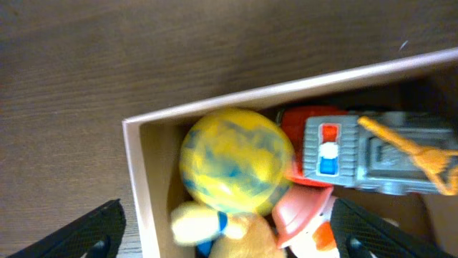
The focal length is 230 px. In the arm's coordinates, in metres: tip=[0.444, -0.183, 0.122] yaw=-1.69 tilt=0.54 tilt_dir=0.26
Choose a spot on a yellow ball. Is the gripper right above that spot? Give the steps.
Yellow ball: at (237, 153)
Going straight down, the gripper lands at: (243, 190)
Offset right in the picture ≈ -0.004 m
Offset up in the picture ≈ 0.022 m
Picture right, in the arm's axes = (cos(yaw), sin(yaw)) = (cos(-1.69), sin(-1.69)) = (-0.119, -0.993)
Picture up, in the arm's axes = (-sin(yaw), cos(yaw)) = (0.993, -0.119)
Move = offset right · picture right + offset up · picture up = -0.004 · (-0.119, -0.993) + 0.022 · (0.993, -0.119) = (0.022, 0.001) m
Goal = tip + move = (0.444, -0.183) + (0.022, 0.001) = (0.466, -0.182) m
Length of the move = √(0.022² + 0.001²) = 0.022 m
Lined up (within 0.02 m)? 0.022 ≥ 0.02, so no
